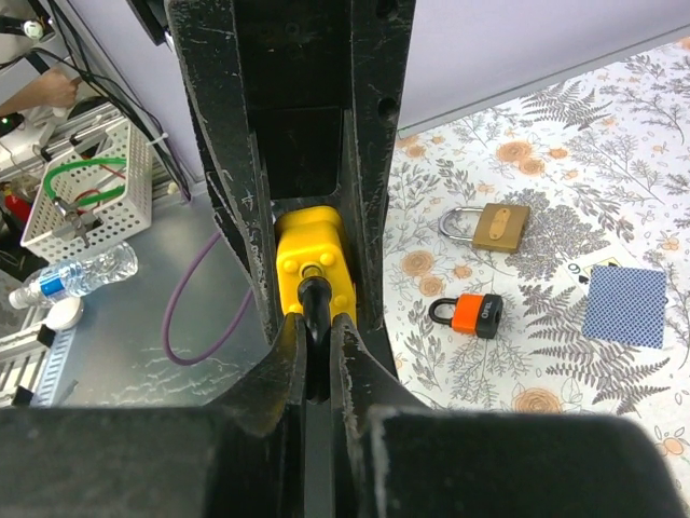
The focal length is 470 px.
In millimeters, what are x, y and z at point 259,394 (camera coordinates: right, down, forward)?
(-15, 24, 80)

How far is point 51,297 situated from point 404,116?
66.0 cm

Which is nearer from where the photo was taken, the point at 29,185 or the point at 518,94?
the point at 518,94

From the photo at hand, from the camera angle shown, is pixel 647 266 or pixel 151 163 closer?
pixel 647 266

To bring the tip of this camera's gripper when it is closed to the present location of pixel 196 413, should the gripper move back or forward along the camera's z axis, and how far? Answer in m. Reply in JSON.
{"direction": "back", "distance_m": 0.116}

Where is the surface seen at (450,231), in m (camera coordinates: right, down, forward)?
(0.129, -0.034, 0.585)

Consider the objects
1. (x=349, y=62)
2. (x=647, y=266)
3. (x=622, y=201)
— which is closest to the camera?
(x=349, y=62)

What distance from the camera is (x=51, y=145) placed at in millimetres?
1179

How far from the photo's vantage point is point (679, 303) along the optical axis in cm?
44.1

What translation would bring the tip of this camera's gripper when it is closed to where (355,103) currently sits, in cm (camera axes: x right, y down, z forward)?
(1.2, -7.4, 1.5)

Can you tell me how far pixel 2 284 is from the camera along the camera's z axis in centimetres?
205.0

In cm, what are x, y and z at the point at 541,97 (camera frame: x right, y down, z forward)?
(28.9, -23.7, 70.0)

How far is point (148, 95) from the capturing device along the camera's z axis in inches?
28.89

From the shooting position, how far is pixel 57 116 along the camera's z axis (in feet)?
4.140

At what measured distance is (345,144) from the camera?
18.3cm

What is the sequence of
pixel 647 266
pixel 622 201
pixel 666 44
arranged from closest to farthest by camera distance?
pixel 647 266
pixel 622 201
pixel 666 44

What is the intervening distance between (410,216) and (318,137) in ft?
1.439

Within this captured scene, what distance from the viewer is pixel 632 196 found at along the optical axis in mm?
535

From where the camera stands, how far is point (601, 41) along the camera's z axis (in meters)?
0.787

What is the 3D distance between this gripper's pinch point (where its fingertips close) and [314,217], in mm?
44

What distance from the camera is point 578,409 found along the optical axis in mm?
407

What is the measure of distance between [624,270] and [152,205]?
2.465 ft

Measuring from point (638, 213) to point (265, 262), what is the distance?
0.495 m

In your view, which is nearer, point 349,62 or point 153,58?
point 349,62

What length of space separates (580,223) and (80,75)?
71.2cm

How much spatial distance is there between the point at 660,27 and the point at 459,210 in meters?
0.517

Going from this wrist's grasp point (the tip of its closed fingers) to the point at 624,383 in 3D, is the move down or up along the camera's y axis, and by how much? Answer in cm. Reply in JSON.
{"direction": "down", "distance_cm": 8.7}
